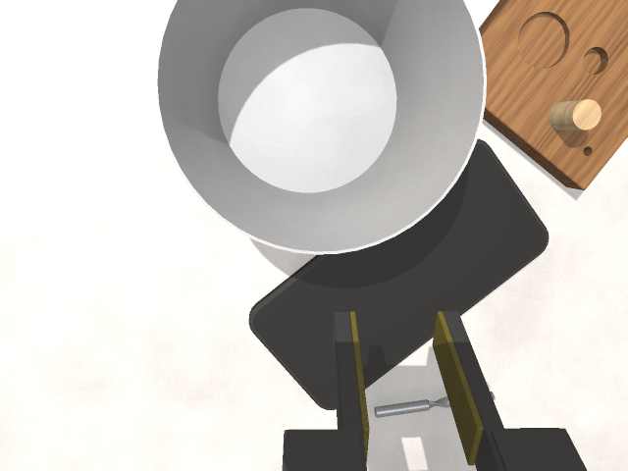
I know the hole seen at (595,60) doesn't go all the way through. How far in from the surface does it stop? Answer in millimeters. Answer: 5 mm
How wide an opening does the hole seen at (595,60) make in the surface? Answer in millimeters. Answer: 12 mm
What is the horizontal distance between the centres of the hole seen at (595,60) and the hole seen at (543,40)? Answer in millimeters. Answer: 26 mm
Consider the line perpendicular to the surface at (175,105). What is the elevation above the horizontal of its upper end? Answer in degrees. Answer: 10 degrees
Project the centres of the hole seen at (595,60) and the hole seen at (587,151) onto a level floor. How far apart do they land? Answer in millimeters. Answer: 40 mm
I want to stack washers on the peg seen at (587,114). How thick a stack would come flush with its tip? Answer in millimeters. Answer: 19 mm
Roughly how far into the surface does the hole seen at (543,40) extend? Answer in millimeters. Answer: 4 mm
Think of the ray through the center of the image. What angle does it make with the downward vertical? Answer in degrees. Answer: 12 degrees
